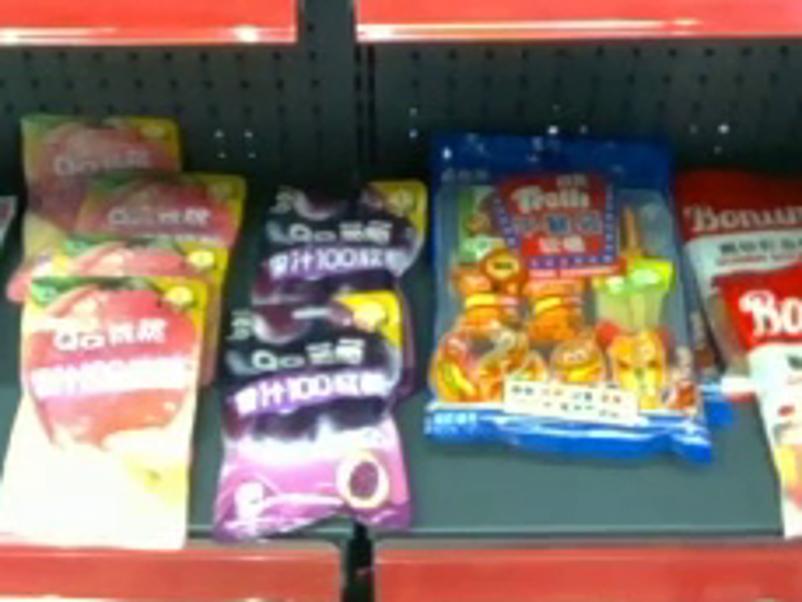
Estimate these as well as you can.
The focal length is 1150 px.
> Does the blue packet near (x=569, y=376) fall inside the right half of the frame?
yes
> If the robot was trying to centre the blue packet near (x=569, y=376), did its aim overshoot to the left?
yes
